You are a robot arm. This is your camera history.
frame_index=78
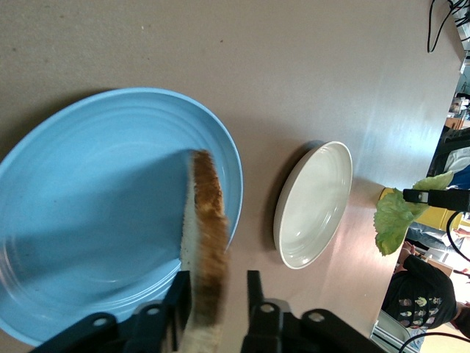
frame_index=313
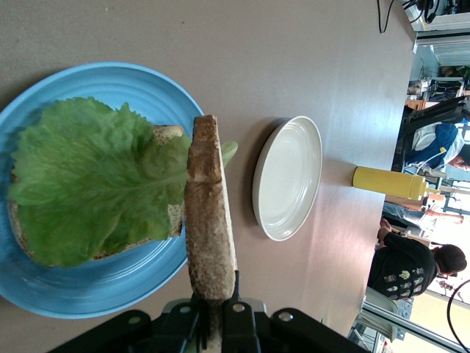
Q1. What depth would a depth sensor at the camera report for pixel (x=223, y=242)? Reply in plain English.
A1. It's roughly 11.6 cm from the lens.

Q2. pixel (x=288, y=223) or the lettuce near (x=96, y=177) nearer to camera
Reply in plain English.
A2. the lettuce near (x=96, y=177)

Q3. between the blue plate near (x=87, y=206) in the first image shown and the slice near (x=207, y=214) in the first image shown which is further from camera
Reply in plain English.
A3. the blue plate

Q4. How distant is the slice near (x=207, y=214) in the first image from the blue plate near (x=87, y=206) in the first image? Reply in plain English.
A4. I get 9.5 cm.

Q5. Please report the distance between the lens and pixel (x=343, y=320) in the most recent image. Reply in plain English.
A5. It's about 110.3 cm away.

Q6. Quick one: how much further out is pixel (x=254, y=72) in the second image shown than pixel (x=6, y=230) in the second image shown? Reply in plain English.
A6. Pixel (x=254, y=72) in the second image shown is 18.1 cm farther back.

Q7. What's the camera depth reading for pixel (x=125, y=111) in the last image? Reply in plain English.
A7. Pixel (x=125, y=111) in the last image sits about 20.8 cm away.

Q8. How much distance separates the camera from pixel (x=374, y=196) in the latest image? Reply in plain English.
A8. Depth: 109.4 cm.

